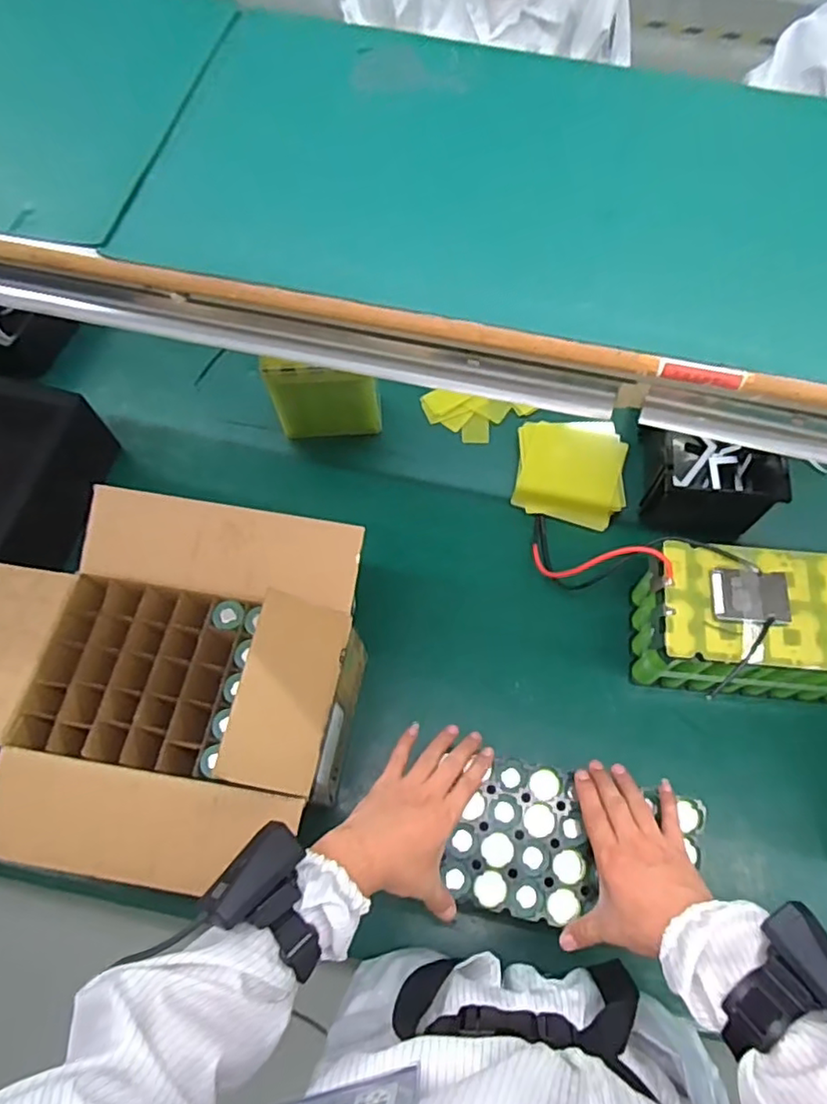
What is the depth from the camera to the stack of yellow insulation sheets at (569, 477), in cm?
87.3
